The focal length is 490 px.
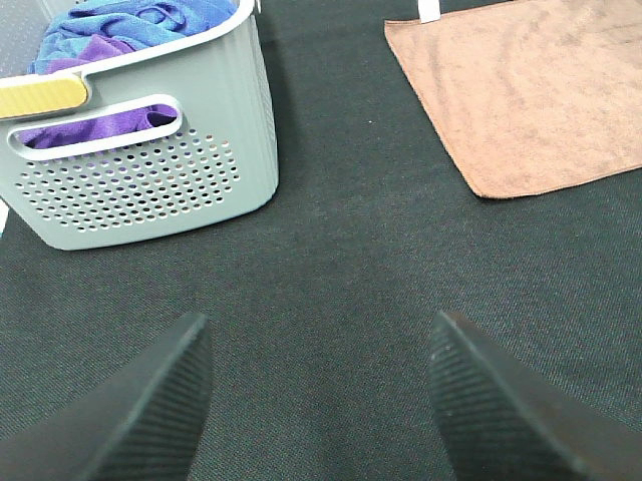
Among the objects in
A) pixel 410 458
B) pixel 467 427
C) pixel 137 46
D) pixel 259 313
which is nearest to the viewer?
pixel 467 427

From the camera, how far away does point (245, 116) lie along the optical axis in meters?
0.392

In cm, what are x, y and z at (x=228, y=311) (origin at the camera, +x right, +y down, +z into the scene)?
(-7.5, 7.6, 40.8)

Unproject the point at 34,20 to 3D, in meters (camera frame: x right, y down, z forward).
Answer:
(-0.314, -0.219, 0.551)

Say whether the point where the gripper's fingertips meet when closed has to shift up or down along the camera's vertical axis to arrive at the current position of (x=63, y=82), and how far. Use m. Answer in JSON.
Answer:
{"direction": "up", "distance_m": 0.118}

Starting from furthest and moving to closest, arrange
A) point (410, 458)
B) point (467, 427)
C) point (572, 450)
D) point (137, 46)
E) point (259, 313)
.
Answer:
point (137, 46) > point (259, 313) > point (410, 458) > point (467, 427) > point (572, 450)

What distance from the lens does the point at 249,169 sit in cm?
43.1

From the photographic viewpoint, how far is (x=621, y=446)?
0.067m

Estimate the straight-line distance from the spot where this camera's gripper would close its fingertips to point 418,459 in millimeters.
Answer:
247

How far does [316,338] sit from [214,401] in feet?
0.286

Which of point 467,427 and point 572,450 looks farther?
point 467,427

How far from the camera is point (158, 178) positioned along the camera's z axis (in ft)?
1.345

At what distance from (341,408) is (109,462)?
1.001 feet

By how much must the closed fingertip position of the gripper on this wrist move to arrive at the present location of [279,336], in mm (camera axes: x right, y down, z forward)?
(-31, 61, 268)

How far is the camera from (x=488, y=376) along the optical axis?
88mm

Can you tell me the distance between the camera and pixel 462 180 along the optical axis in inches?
18.69

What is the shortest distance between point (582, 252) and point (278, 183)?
27.8 cm

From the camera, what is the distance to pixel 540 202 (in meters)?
0.448

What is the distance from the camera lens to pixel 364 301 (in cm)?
40.2

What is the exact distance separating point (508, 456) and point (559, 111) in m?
0.518

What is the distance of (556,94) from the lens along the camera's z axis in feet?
1.767

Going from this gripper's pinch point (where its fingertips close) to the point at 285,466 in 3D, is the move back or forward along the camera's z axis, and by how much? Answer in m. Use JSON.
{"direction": "forward", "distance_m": 0.209}

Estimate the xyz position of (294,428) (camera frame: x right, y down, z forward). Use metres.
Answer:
(-0.017, 0.145, 0.344)

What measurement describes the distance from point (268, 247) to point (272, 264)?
1.9 cm

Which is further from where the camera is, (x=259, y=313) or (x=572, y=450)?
(x=259, y=313)

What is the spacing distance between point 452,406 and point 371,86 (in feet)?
1.694

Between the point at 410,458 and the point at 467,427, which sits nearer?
the point at 467,427
